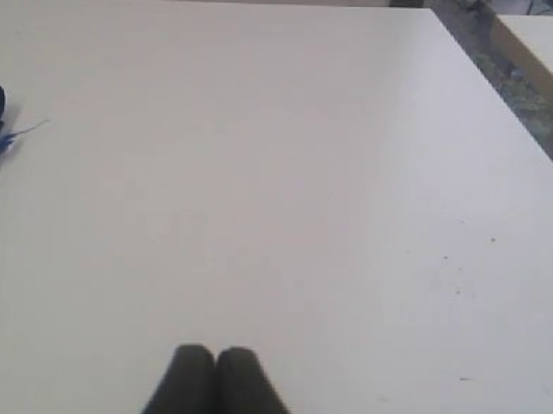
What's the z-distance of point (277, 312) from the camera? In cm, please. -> 35.0cm.
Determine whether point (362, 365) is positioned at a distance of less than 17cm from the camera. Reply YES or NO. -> NO.
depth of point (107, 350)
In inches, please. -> 12.5in.
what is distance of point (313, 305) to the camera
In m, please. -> 0.356m.
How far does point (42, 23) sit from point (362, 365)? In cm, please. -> 45.6cm.
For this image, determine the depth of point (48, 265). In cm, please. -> 35.8cm.
